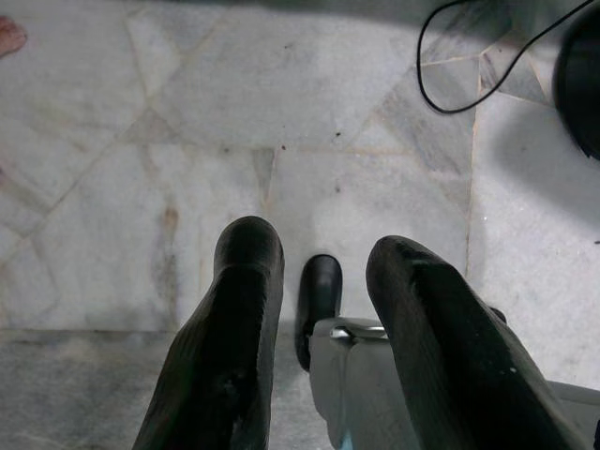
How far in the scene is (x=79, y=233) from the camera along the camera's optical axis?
63.1cm

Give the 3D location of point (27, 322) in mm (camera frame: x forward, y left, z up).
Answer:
(625, 454, -155)

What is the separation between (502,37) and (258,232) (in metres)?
0.74

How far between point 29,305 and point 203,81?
1.544 ft

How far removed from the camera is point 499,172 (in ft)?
2.13

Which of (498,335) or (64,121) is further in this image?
(64,121)

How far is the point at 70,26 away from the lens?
63.7 centimetres

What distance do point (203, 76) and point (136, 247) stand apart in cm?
30.7

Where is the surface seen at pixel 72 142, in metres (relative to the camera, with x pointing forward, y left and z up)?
(0.636, 0.387, 0.146)

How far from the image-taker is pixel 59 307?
62.8 centimetres

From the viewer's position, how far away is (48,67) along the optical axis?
0.64 m

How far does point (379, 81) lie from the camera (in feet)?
2.10

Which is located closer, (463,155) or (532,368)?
(532,368)

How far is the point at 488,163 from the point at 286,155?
0.35m

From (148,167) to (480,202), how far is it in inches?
22.24

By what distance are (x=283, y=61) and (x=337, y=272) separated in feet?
1.19

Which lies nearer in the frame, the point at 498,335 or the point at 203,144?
the point at 498,335

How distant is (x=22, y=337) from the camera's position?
0.62 metres

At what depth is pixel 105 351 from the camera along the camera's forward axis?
62.8cm

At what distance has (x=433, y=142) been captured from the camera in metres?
0.64

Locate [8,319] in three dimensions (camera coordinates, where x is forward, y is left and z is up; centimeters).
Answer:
(62.5, 48.4, -14.9)
